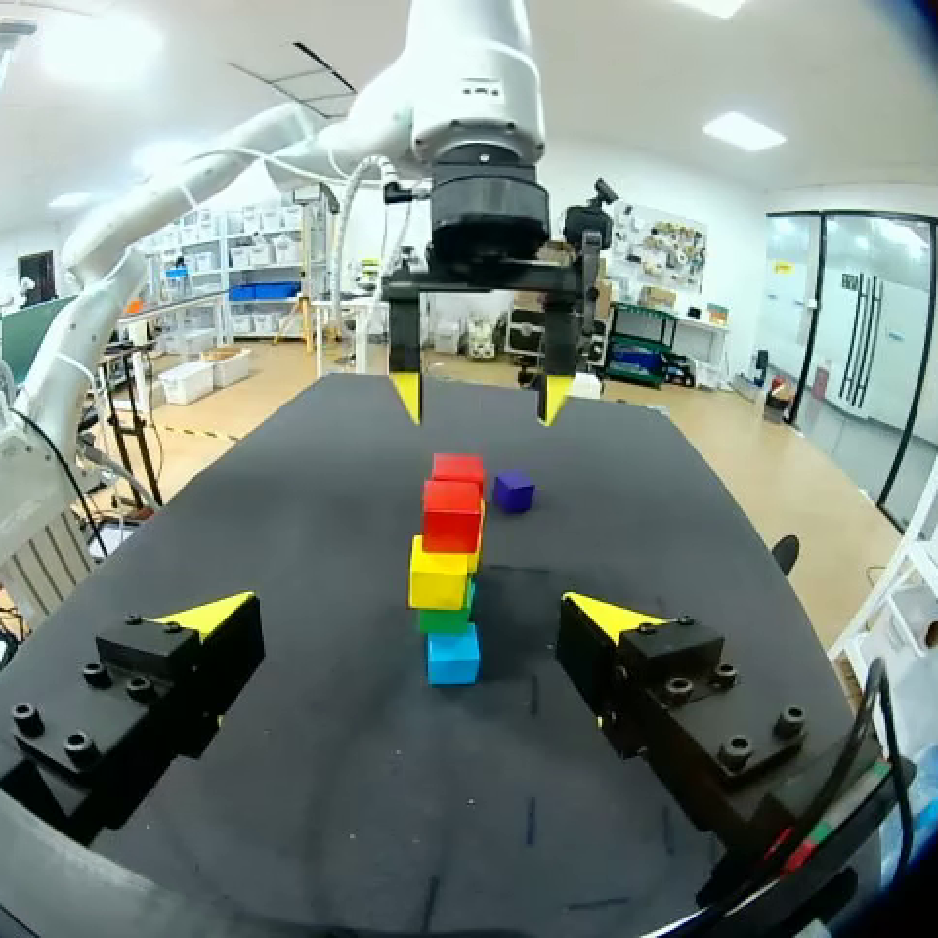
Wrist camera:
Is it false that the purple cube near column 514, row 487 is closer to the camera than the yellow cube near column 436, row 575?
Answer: Yes
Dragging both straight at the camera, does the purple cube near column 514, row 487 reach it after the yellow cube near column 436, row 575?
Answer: Yes
